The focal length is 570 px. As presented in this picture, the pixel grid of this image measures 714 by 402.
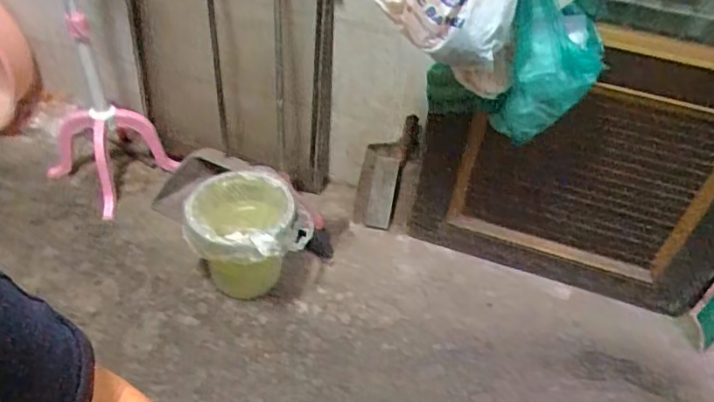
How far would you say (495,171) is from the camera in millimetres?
1475

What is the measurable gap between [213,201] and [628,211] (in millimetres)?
1094

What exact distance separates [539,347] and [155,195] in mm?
1221

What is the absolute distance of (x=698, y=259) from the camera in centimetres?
152.6

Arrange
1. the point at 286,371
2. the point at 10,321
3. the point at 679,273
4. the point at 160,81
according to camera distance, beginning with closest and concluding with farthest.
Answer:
the point at 10,321 < the point at 286,371 < the point at 679,273 < the point at 160,81

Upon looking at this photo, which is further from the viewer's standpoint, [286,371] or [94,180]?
[94,180]

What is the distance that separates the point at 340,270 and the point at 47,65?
1254mm

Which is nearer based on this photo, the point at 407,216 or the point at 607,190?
the point at 607,190

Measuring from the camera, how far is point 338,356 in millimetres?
1446

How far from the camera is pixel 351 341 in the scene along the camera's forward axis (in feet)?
4.827

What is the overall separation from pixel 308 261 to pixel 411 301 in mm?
309

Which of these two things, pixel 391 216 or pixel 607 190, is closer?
pixel 607 190

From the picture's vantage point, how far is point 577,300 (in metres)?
1.647

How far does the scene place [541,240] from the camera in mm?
1606

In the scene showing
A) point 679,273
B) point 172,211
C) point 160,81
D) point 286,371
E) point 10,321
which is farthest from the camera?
point 160,81

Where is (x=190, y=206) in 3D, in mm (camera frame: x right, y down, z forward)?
(-408, 14, 1405)

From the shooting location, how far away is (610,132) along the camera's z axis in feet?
4.118

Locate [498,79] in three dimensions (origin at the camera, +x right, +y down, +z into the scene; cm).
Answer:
(28.3, -24.4, 114.9)

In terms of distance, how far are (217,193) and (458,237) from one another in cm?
69.4

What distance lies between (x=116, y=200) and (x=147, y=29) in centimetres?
58.0

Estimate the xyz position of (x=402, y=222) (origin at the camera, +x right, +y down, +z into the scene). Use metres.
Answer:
(0.137, 0.064, 1.719)

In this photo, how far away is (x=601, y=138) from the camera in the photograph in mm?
1279

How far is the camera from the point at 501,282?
5.442ft
